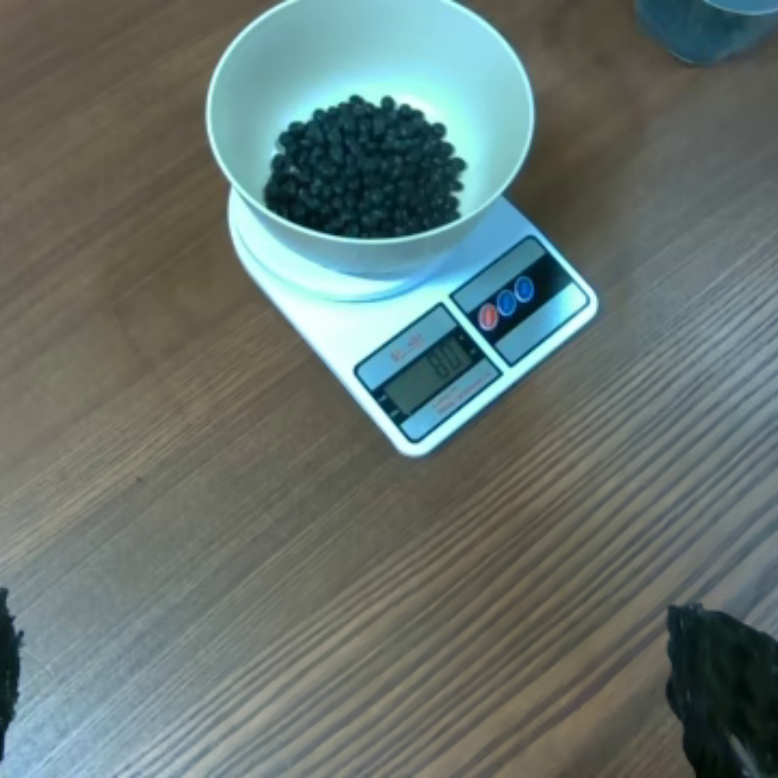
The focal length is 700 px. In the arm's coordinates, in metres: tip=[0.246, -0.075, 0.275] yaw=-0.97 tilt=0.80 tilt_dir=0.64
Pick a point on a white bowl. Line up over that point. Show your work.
White bowl: at (368, 68)
Going straight down, the gripper lands at: (372, 641)
Gap right in the picture: about -0.002 m
Gap up in the picture: about 0.320 m
Picture right, in the arm's axes = (cos(yaw), sin(yaw)) = (cos(-0.97), sin(-0.97)) = (0.565, -0.825)
Picture up, in the arm's axes = (-sin(yaw), cos(yaw)) = (0.825, 0.565)
Move = gap right * picture right + gap up * picture up = -0.002 * (0.565, -0.825) + 0.320 * (0.825, 0.565) = (0.263, 0.182) m
Target = tip + move = (0.246, -0.075) + (0.263, 0.182) = (0.509, 0.107) m
Distance to move = sqrt(0.263^2 + 0.182^2) = 0.320 m
Lined up before moving (within 0.02 m)? 0.320 >= 0.02, so no
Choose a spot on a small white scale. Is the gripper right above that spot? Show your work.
Small white scale: at (470, 351)
Going straight down, the gripper lands at: (372, 641)
Gap right in the picture: about 0.055 m
Gap up in the picture: about 0.156 m
Picture right, in the arm's axes = (cos(yaw), sin(yaw)) = (cos(-0.97), sin(-0.97)) = (0.565, -0.825)
Picture up, in the arm's axes = (-sin(yaw), cos(yaw)) = (0.825, 0.565)
Move = gap right * picture right + gap up * picture up = 0.055 * (0.565, -0.825) + 0.156 * (0.825, 0.565) = (0.160, 0.043) m
Target = tip + move = (0.246, -0.075) + (0.160, 0.043) = (0.406, -0.032) m
Distance to move = sqrt(0.160^2 + 0.043^2) = 0.166 m
Lined up (within 0.02 m)? 0.166 >= 0.02, so no
